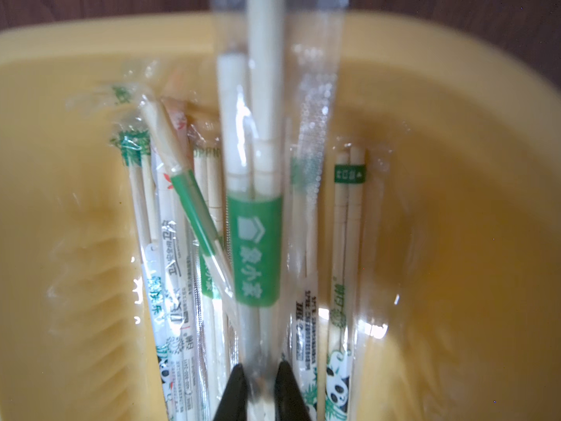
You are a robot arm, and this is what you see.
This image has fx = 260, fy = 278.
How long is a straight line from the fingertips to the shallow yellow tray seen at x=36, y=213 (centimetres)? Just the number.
10.6

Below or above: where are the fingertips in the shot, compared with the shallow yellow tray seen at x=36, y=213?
below

